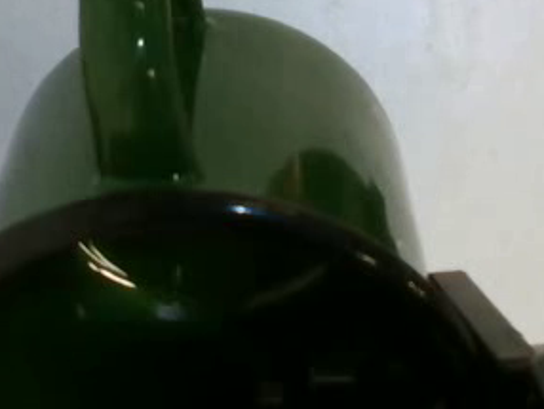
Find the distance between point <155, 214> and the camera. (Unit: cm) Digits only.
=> 13.7
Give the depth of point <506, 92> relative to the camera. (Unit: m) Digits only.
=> 0.274
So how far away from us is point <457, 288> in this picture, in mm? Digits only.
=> 173
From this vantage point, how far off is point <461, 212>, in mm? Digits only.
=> 275
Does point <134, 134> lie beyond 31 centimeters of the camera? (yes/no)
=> No
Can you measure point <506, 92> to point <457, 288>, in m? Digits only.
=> 0.112
